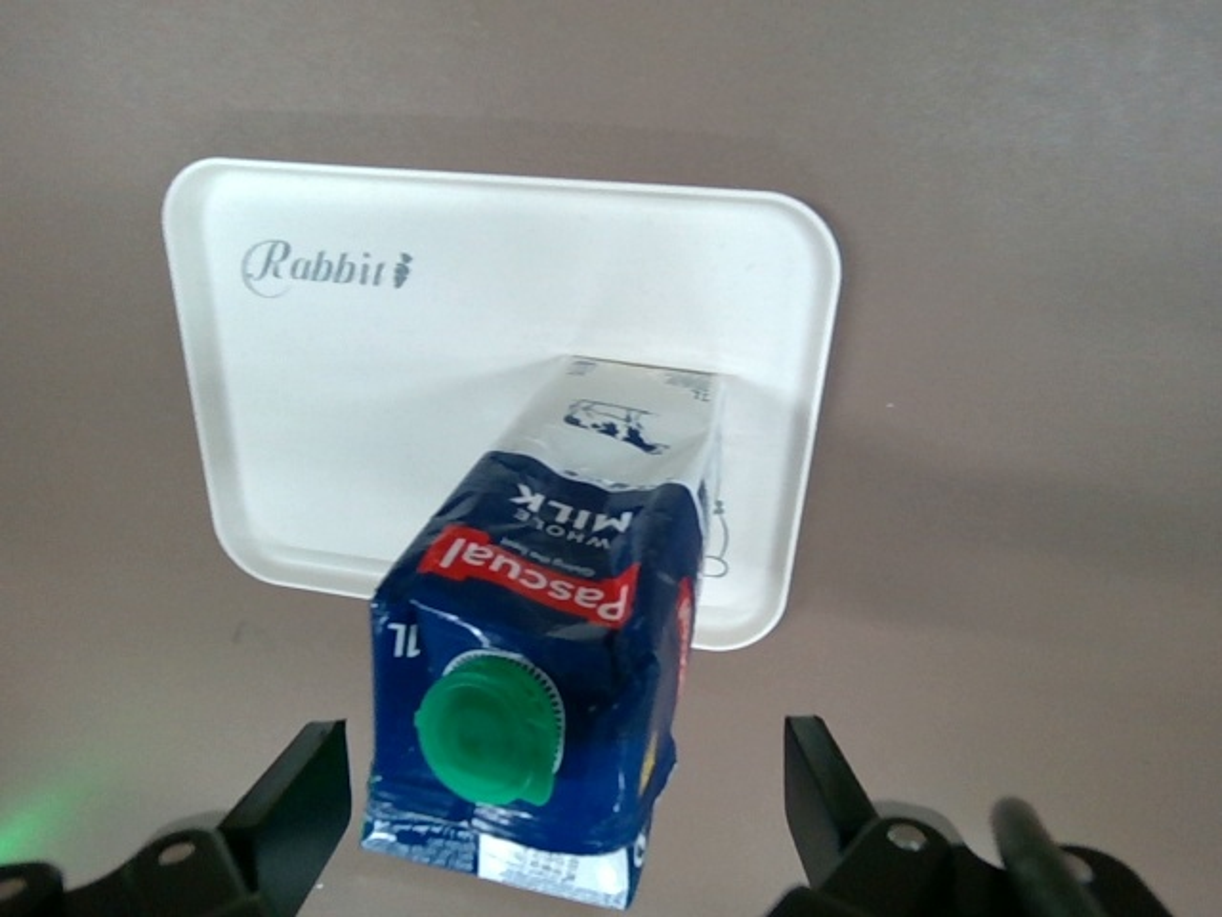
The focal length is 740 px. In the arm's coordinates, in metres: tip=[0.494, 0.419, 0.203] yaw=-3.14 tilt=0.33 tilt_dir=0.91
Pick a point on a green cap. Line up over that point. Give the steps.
Green cap: pixel (489, 725)
Spot straight below the gripper: (567, 730)
Gap right in the image ≈ -0.016 m
Gap up in the image ≈ 0.002 m
Image right, in the arm's axes = (cos(yaw), sin(yaw)) = (cos(-3.14), sin(-3.14)) = (-1.000, -0.002)
Image up, in the arm's axes = (-sin(yaw), cos(yaw)) = (0.002, -1.000)
Move = gap right * image right + gap up * image up = -0.016 * (-1.000, -0.002) + 0.002 * (0.002, -1.000) = (0.016, -0.002) m
Goal = tip + move = (0.494, 0.419) + (0.016, -0.002) = (0.510, 0.417) m
Distance to move = sqrt(0.016^2 + (-0.002)^2) = 0.016 m
Lined up before moving (within 0.02 m)? 0.016 < 0.02, so yes
